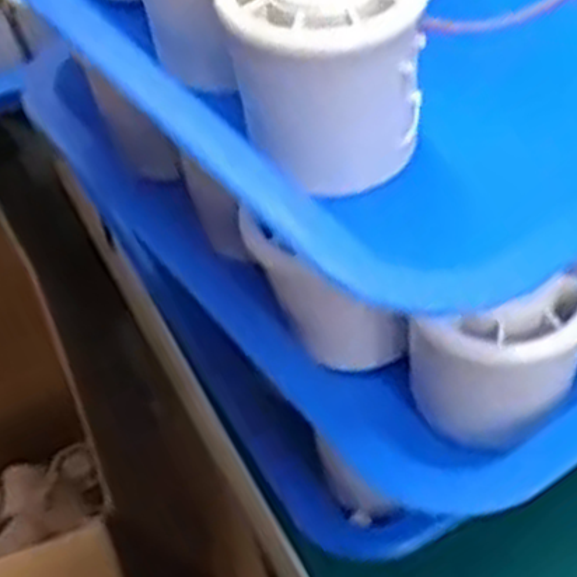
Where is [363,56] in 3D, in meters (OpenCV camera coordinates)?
(0.020, -0.061, 0.296)

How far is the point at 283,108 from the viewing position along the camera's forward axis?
1.018 ft

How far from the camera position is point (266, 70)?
11.67 inches

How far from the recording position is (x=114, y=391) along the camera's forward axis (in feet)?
4.65

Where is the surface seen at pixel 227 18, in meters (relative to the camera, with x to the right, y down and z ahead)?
(-0.016, -0.071, 0.300)

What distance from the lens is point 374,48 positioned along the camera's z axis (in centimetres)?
29.5

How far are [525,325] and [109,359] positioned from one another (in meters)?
1.14

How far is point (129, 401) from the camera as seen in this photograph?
4.685ft

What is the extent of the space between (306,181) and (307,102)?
3.3 cm

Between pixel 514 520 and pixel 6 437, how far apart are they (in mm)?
910

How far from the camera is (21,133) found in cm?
124.0

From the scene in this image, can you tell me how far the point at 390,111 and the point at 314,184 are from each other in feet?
0.11

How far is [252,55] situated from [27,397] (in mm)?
918

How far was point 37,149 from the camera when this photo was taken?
1.29m

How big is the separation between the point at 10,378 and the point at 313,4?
35.64 inches

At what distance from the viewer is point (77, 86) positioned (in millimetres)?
431

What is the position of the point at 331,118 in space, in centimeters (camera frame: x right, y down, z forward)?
(1.2, -4.7, 31.3)

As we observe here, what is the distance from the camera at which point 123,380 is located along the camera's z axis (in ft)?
4.64
